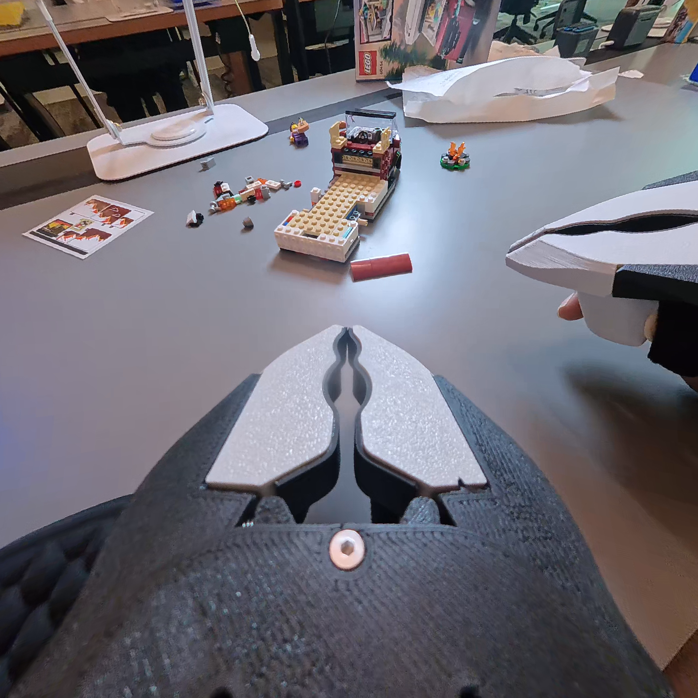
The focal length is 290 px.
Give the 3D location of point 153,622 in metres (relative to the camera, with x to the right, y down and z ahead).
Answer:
(-0.028, 0.039, 0.042)

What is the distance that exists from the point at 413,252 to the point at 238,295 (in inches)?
5.85

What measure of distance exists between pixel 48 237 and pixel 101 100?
10.087 feet

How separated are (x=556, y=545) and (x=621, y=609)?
116mm

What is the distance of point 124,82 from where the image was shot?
1388 mm

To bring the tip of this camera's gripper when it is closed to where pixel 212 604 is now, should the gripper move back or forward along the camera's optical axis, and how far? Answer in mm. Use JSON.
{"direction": "back", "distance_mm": 101}

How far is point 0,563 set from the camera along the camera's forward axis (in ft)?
0.40

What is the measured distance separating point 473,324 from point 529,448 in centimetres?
8.5

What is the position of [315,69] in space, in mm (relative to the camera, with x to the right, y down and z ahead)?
(-212, -1741, 1824)

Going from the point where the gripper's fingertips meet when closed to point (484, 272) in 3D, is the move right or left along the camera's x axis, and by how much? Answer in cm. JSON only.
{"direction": "right", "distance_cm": 10.7}

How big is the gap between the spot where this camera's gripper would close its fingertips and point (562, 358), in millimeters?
140

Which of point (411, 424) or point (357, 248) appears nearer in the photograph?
point (411, 424)

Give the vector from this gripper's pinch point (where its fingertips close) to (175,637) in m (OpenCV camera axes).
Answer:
(-0.023, 0.049, -0.104)

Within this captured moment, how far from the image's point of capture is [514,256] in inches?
6.17

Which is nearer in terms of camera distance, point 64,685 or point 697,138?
point 64,685

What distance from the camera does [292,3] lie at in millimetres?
1140

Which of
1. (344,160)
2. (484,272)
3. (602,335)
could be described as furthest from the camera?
(344,160)

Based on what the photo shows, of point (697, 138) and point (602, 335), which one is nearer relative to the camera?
point (602, 335)

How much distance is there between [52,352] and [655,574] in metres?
0.36

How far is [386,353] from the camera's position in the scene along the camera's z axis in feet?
0.35

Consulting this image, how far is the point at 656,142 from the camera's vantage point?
0.33m

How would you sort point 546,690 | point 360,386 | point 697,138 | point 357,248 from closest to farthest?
1. point 546,690
2. point 360,386
3. point 357,248
4. point 697,138

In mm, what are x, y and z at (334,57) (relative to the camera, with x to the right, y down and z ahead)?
(-91, -1798, 1809)

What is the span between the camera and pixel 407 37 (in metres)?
0.47

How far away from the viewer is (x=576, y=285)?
13.2 cm

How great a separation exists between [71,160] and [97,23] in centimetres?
122.7

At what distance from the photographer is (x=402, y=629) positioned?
0.04 metres
